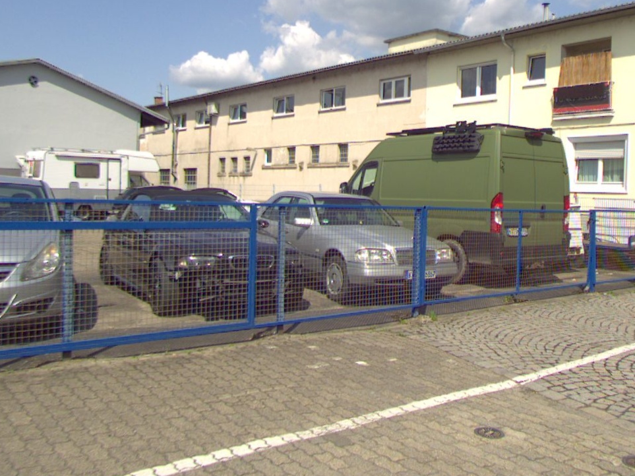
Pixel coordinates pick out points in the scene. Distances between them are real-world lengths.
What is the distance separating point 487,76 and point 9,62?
22.0 meters

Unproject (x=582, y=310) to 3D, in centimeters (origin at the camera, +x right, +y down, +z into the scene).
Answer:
(341, 90, 827)

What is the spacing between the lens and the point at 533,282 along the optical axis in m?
11.0

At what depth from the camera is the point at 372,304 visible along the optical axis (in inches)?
331

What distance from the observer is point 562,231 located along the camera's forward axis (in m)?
11.0

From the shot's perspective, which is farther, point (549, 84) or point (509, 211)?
point (549, 84)

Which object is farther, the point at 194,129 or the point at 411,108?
the point at 194,129

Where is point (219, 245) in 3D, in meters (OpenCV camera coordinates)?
(-0.89, 0.06, 6.09)

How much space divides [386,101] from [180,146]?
19769 millimetres

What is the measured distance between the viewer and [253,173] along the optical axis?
36.7 metres

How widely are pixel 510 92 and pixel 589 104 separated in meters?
3.18

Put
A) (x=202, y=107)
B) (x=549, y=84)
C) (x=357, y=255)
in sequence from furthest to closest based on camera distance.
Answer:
(x=202, y=107)
(x=549, y=84)
(x=357, y=255)

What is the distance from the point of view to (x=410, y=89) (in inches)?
1073

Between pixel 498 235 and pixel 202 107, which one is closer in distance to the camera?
pixel 498 235

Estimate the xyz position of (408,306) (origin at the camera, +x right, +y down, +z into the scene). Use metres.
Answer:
(1.06, 0.76, 7.58)

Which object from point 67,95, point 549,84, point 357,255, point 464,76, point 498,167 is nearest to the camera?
point 357,255

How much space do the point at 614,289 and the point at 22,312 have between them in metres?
8.58

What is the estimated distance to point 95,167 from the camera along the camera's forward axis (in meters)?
26.9

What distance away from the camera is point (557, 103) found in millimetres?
21308

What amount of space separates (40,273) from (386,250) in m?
3.90

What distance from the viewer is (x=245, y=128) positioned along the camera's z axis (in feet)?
122

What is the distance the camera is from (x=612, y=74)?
1978 centimetres

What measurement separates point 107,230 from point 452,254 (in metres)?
5.15
